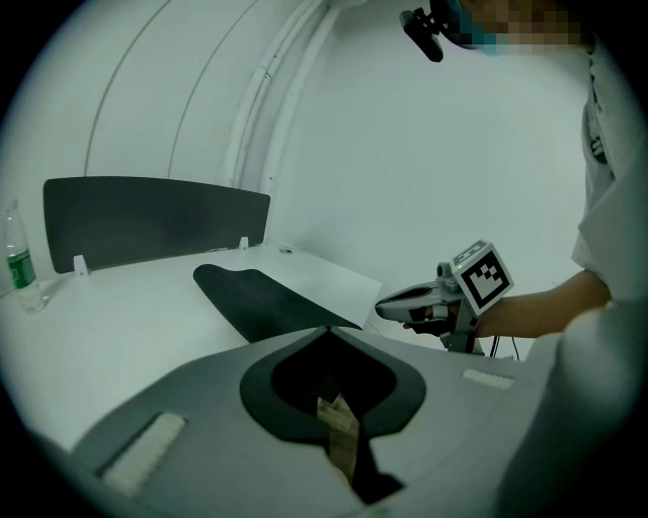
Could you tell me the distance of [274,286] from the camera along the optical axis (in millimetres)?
424

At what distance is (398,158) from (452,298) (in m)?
0.696

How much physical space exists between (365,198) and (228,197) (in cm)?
58.9

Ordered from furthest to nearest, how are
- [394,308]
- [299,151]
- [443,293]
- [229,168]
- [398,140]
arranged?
[299,151] → [398,140] → [229,168] → [394,308] → [443,293]

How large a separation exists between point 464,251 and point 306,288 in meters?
0.408

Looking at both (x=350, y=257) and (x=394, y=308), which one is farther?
(x=350, y=257)

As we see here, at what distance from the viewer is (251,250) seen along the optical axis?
649 mm

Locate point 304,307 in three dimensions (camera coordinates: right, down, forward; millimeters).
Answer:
(-53, 129, 372)

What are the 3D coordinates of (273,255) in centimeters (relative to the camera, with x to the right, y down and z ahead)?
(-23.1, -0.3, 66.6)

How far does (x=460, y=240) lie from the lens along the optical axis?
541 mm

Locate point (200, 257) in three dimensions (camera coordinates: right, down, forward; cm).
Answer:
(-44.0, 0.5, 45.4)

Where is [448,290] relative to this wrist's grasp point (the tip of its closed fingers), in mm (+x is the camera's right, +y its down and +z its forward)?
(160, -6, 64)

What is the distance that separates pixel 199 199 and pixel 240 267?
26.7 cm

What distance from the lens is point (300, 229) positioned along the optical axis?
2.914 ft

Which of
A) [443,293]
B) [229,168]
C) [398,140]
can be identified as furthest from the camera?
[398,140]

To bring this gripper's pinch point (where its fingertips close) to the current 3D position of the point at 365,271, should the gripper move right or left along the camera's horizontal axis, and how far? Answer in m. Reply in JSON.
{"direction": "right", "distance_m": 0.192}

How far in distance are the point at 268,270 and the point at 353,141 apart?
0.741m

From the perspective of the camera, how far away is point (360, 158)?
66.9 cm

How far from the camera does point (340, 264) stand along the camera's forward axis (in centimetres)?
80.6

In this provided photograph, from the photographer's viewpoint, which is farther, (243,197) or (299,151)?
(299,151)

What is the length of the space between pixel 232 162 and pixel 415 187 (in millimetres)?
766

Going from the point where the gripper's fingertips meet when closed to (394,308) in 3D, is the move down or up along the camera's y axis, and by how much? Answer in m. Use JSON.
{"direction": "down", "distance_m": 0.024}

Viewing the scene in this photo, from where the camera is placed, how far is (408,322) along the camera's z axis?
196 mm

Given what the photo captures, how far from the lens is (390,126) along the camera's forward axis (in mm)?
577

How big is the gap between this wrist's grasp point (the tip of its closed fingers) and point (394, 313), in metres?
0.142

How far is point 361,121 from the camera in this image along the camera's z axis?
0.625 m

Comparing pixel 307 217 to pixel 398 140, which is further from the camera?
pixel 307 217
